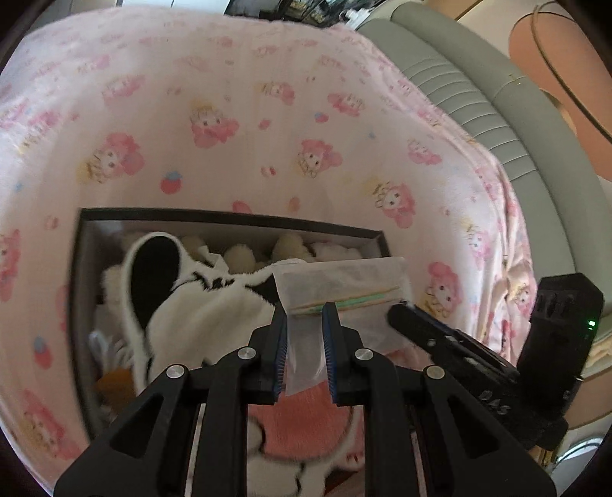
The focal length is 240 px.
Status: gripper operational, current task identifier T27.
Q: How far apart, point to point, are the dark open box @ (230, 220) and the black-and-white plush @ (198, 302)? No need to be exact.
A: Roughly 3in.
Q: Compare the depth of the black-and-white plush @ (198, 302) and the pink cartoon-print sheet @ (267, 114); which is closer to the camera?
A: The black-and-white plush is closer.
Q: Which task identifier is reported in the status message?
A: The reported task identifier is T27.
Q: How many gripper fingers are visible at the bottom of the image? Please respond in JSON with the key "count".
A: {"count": 2}
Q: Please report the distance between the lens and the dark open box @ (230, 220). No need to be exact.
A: 7in, roughly.
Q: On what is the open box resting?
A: On the pink printed sheet
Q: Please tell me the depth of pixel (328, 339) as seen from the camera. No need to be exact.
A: 4in or so.
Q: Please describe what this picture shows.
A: A black two-fingered gripper is positioned with a translucent pouch at its fingers, over an open box of soft items that rests on a pink sheet printed with cartoon characters.
